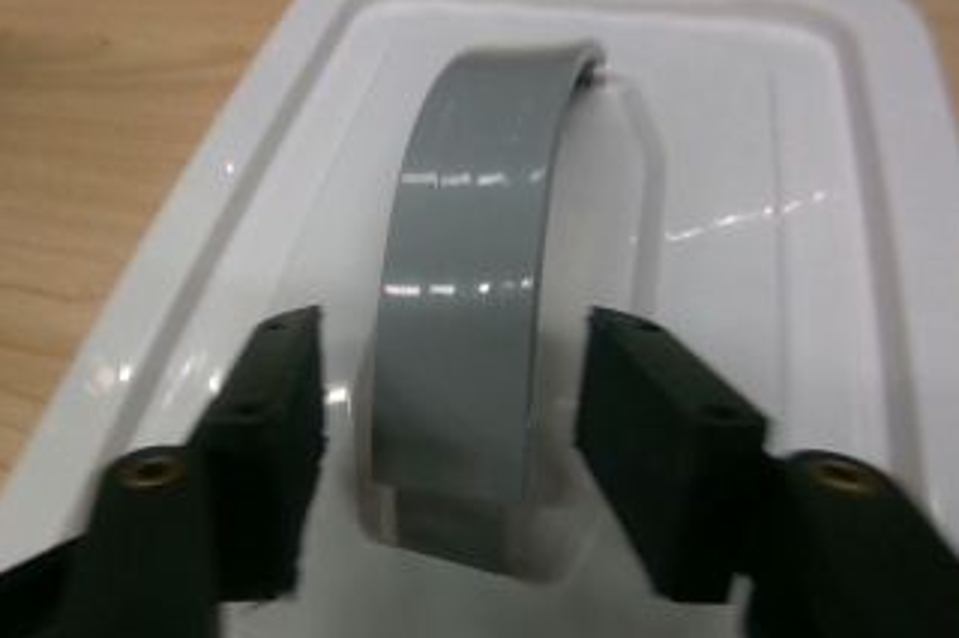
(1) Find the true width of the handle. (Unit: mm) Tell me briefly.
Solution: About 24 millimetres, judging by the image.
(2) Along its longest axis, how long is the handle (mm)? Tell me briefly.
Solution: 92 millimetres or so.
(3) Estimate how far from the lens the handle is. (Unit: mm) Tell me briefly.
Solution: 97 millimetres or so.
